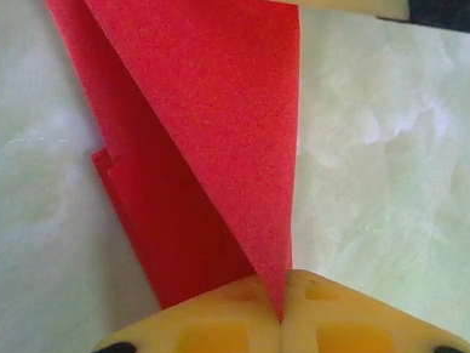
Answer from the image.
<question>fingers to the red paper @ column 193, row 92 how far
Measure in millimeters. Number only.</question>
<answer>40</answer>
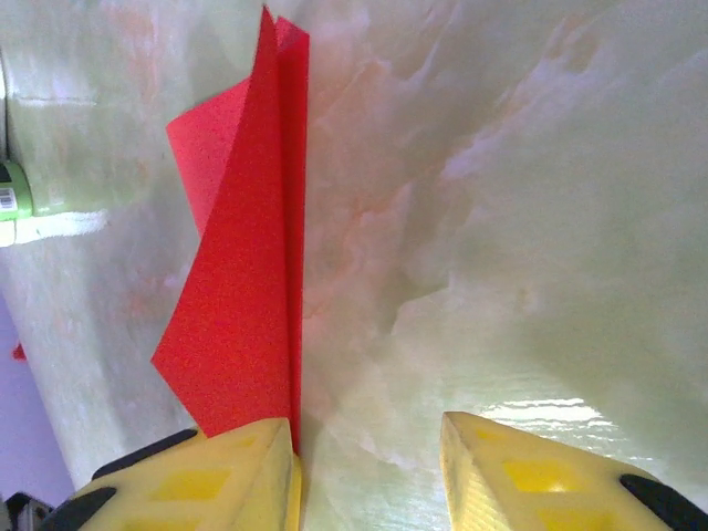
<question>fingers to the bottle @ column 22, row 189 how far
Measure in millimeters. Number only.</question>
<answer>404</answer>
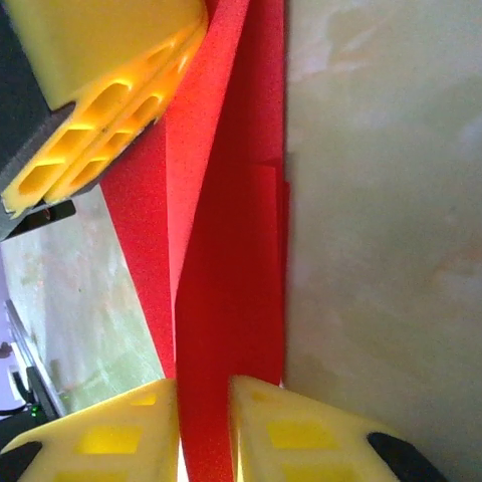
<question>fingers to the paper @ column 234, row 251 how far
Measure in millimeters. Number only.</question>
<answer>35</answer>
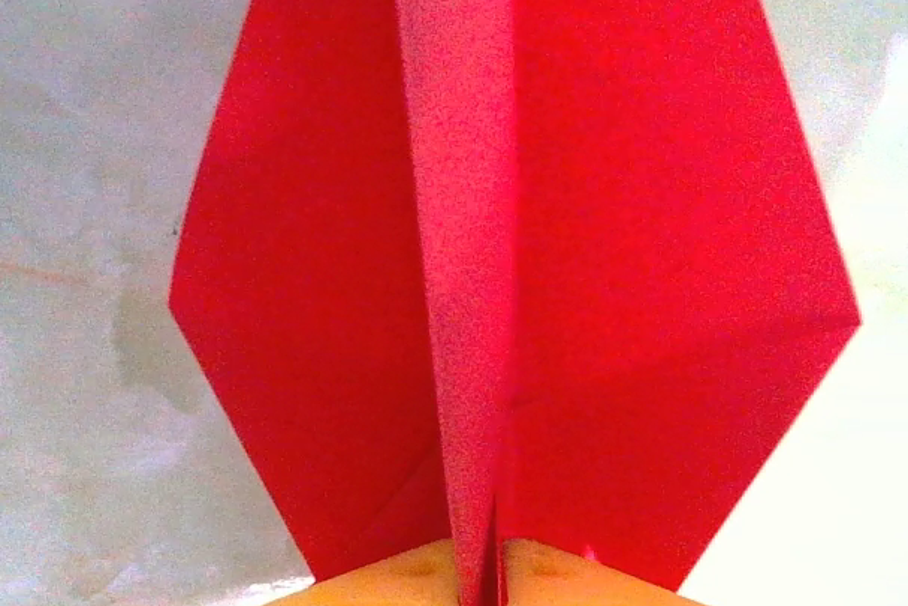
<question>fingers to the red paper plane @ column 643, row 288 how far
Measure in millimeters. Number only.</question>
<answer>46</answer>
